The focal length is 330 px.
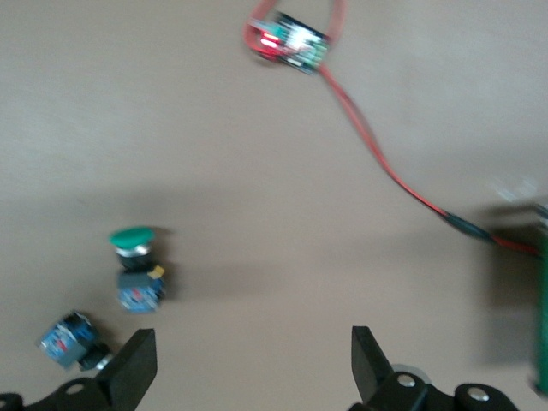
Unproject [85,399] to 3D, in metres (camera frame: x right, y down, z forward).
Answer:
(-0.057, 0.057, 0.098)

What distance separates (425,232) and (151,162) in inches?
11.03

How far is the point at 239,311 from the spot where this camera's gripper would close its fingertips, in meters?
0.193

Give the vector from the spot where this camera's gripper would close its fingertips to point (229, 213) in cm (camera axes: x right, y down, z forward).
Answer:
(-3.7, -5.8, 16.4)

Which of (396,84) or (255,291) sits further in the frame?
(255,291)

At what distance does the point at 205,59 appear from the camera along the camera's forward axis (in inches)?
11.75

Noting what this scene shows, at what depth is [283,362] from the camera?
36.3 centimetres

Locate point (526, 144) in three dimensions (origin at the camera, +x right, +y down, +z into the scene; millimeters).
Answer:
(243, -63, 320)

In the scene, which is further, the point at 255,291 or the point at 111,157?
the point at 255,291

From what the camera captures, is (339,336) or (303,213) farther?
(339,336)

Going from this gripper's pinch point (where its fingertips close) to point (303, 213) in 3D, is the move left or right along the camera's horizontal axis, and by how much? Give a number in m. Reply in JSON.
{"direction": "right", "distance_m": 0.037}

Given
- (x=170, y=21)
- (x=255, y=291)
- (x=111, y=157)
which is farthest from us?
(x=255, y=291)

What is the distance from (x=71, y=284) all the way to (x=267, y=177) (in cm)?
23.1

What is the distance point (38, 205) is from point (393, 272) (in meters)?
0.362

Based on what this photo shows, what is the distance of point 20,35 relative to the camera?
0.953 feet

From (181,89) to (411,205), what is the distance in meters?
0.248

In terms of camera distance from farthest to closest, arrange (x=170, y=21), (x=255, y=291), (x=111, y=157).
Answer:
1. (x=255, y=291)
2. (x=111, y=157)
3. (x=170, y=21)

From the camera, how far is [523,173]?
32.6 cm

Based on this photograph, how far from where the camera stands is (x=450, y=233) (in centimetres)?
33.7

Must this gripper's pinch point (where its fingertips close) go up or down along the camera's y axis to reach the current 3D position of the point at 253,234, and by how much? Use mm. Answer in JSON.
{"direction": "up", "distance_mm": 37}

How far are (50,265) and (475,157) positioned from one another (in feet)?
1.441

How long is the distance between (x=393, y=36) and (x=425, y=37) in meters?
0.030

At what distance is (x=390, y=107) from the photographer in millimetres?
311

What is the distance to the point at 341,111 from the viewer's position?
311mm

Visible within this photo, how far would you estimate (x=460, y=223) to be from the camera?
33.1cm

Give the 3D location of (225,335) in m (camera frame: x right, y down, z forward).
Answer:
(-0.055, 0.135, 0.355)

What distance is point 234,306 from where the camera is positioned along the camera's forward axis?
348 millimetres
